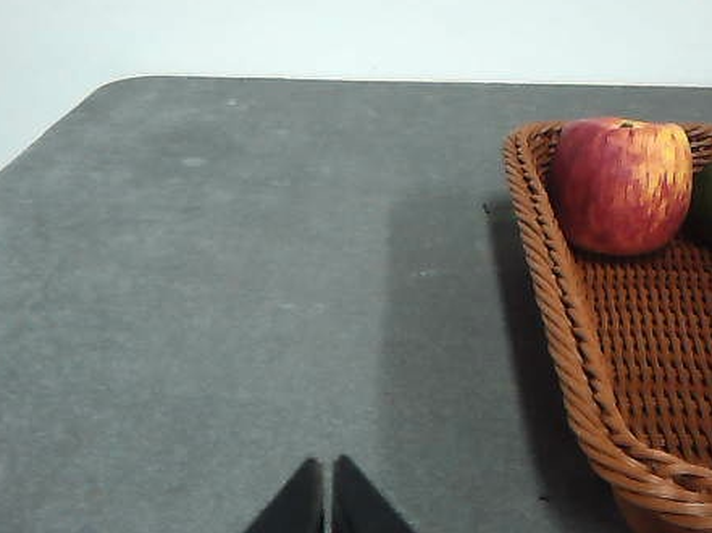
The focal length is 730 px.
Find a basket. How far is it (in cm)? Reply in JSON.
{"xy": [651, 333], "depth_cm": 33.5}
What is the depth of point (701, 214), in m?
0.387
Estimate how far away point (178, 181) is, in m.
0.504
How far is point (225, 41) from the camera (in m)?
0.694
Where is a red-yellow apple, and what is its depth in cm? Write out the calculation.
Position in the image: (619, 181)
Edges: (611, 254), (626, 119)
Span in the image = sqrt((626 - 611)**2 + (254 - 119)**2) = 136 px
Real span ~ 6.7 cm
Distance from the camera = focal length * real span / span in the image = 730 * 6.7 / 136 = 36.0 cm
